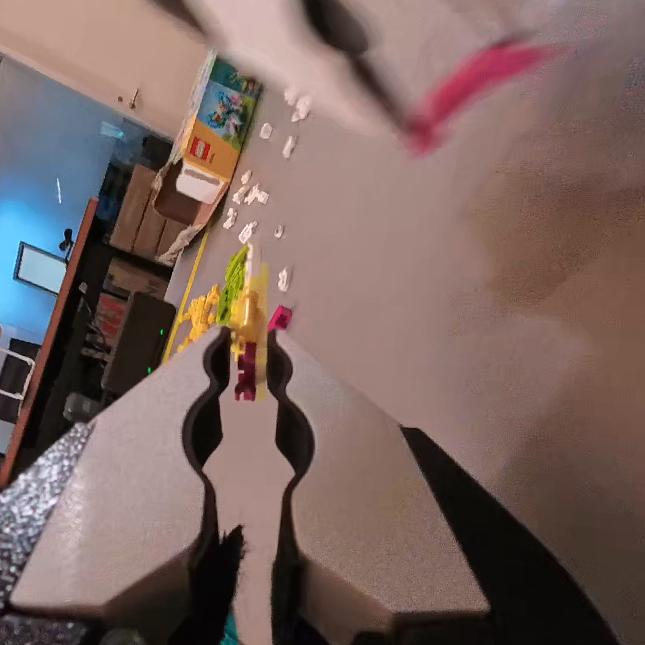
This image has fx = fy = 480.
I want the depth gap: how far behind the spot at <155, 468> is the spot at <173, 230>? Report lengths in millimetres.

3975 millimetres

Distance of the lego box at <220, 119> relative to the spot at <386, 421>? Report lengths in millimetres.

539 millimetres

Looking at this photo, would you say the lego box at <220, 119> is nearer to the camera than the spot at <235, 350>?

no

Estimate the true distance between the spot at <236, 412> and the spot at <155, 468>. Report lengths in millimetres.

229 millimetres

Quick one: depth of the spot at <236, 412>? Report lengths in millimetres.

303 millimetres

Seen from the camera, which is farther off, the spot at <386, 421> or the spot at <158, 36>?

the spot at <158, 36>

